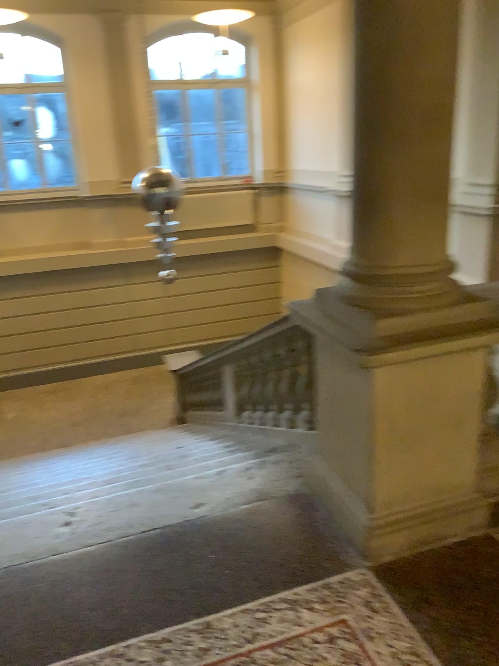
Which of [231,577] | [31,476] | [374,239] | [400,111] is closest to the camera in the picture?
[400,111]

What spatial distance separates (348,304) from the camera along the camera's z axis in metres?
2.00

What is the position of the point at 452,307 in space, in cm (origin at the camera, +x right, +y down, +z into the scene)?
(75, -7, 202)

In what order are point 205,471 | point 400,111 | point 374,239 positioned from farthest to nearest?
1. point 205,471
2. point 374,239
3. point 400,111

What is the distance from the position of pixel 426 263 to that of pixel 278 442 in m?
1.76

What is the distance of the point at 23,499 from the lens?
9.74 feet

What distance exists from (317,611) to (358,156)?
1.57 meters

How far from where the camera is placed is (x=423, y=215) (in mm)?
1947

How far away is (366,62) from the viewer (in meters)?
1.76

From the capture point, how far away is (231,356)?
400 cm

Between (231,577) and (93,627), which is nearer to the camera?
(93,627)

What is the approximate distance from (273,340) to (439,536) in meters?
1.45

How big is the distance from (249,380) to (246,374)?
0.05 metres

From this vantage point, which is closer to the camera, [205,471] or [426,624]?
[426,624]

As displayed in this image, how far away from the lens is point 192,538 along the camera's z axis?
91.0 inches

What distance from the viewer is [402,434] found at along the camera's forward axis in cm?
213

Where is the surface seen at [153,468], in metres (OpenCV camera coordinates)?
(-0.57, 0.86, 3.33)

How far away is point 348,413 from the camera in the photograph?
81.3 inches

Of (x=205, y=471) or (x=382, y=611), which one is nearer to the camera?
(x=382, y=611)

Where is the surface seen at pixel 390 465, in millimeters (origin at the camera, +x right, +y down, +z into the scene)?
(551, 544, 2143)

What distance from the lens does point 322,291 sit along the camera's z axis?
214 cm

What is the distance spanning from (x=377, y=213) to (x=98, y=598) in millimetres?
1709

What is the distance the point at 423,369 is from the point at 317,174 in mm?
834
